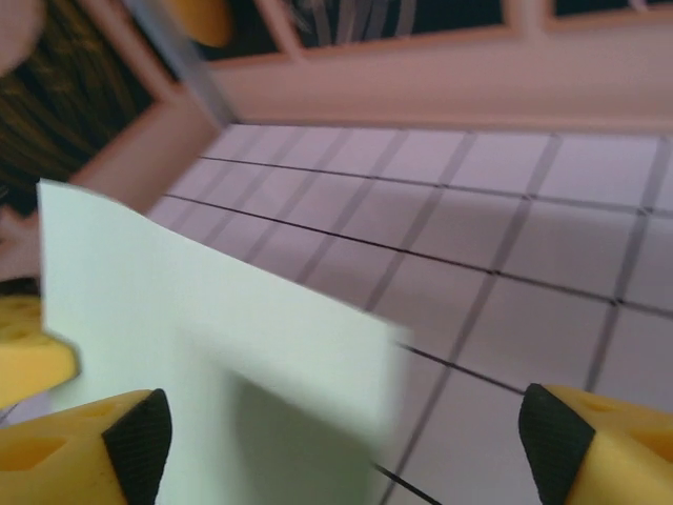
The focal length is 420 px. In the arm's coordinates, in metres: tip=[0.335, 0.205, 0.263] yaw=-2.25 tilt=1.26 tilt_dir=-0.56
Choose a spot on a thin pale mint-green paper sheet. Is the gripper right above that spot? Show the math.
Thin pale mint-green paper sheet: at (279, 378)
Where the gripper would land: (345, 410)
Error right in the image ~ -0.017 m
Error up in the image ~ 0.010 m
Image right, in the arm's axes = (cos(yaw), sin(yaw)) = (cos(-2.25), sin(-2.25)) = (-0.628, -0.778)
Image up, in the arm's axes = (-sin(yaw), cos(yaw)) = (0.778, -0.628)
Move = error right * image right + error up * image up = -0.017 * (-0.628, -0.778) + 0.010 * (0.778, -0.628) = (0.018, 0.007) m
Target = tip + move = (0.335, 0.205) + (0.018, 0.007) = (0.353, 0.212) m
Distance to move = sqrt(0.018**2 + 0.007**2) = 0.019 m
Lined up (within 0.02 m)? 0.019 < 0.02, so yes
